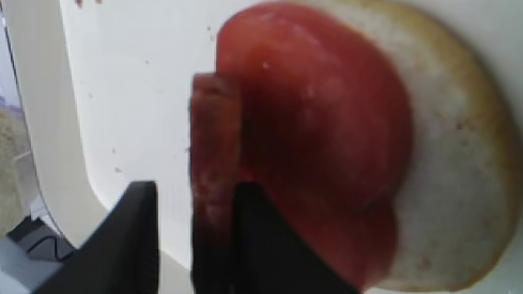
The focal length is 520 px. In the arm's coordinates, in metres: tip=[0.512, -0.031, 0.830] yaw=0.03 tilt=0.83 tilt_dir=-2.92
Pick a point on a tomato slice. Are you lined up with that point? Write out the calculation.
Tomato slice: pixel (322, 160)
Going straight down, the gripper lands at: (270, 138)
Gap right in the image ~ 0.016 m
Gap up in the image ~ 0.002 m
Image right, in the arm's axes = (cos(yaw), sin(yaw)) = (cos(0.03), sin(0.03)) = (1.000, 0.030)
Image up, in the arm's axes = (-sin(yaw), cos(yaw)) = (-0.030, 1.000)
Move = gap right * image right + gap up * image up = 0.016 * (1.000, 0.030) + 0.002 * (-0.030, 1.000) = (0.016, 0.002) m
Target = tip + move = (0.512, -0.031) + (0.016, 0.002) = (0.528, -0.029) m
Distance to move = sqrt(0.016**2 + 0.002**2) = 0.016 m
Lined up (within 0.02 m)? 0.016 < 0.02, so yes
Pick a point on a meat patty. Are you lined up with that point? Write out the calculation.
Meat patty: pixel (215, 197)
Going straight down, the gripper lands at: (270, 138)
Gap right in the image ~ 0.015 m (measured parallel to the ground, though from here the point appears left of the landing spot)
Gap up in the image ~ 0.013 m (measured parallel to the ground, though from here the point appears below the landing spot)
Image right, in the arm's axes = (cos(yaw), sin(yaw)) = (cos(0.03), sin(0.03)) = (1.000, 0.030)
Image up, in the arm's axes = (-sin(yaw), cos(yaw)) = (-0.030, 1.000)
Move = gap right * image right + gap up * image up = 0.015 * (1.000, 0.030) + 0.013 * (-0.030, 1.000) = (0.015, 0.013) m
Target = tip + move = (0.512, -0.031) + (0.015, 0.013) = (0.527, -0.018) m
Distance to move = sqrt(0.015**2 + 0.013**2) = 0.01985 m
Lined up (within 0.02 m)? 0.01985 < 0.02, so yes
